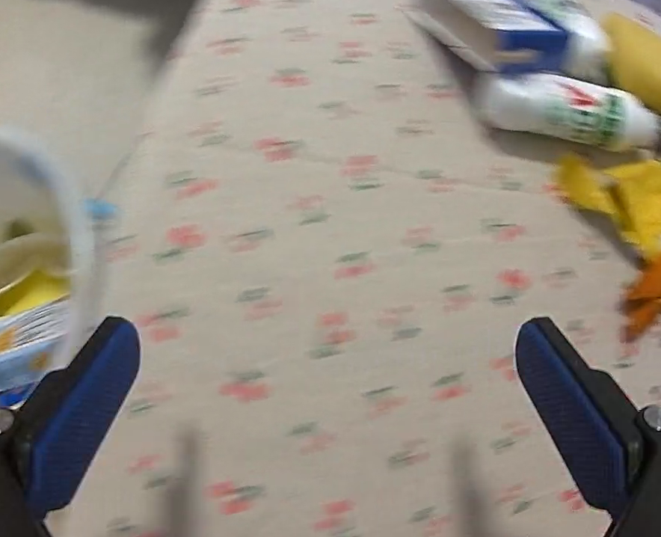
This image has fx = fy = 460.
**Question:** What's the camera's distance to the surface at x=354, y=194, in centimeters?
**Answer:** 20.9 cm

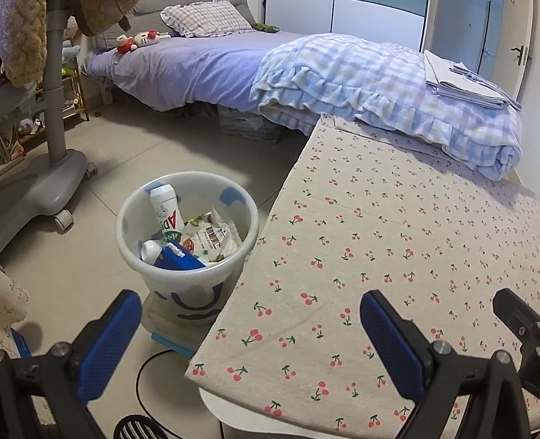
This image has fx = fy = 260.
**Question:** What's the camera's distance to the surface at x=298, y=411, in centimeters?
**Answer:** 16.2 cm

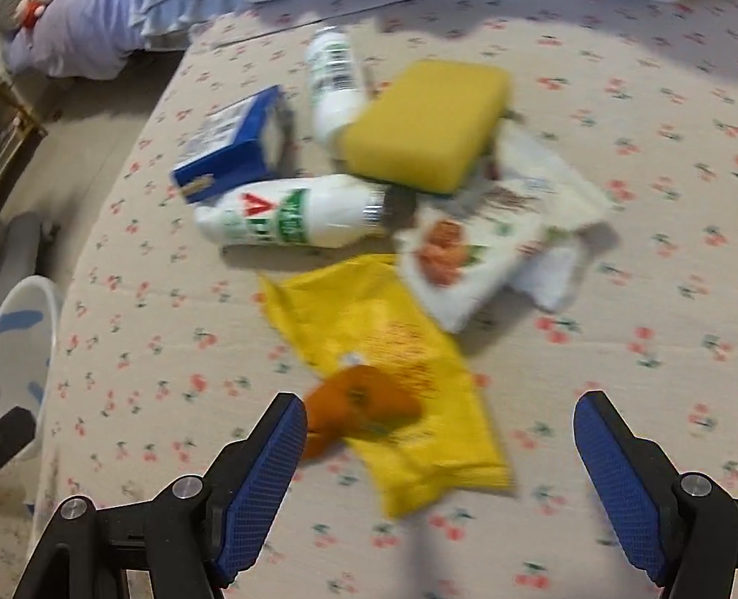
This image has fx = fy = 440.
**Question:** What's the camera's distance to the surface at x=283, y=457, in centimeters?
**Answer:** 10.1 cm

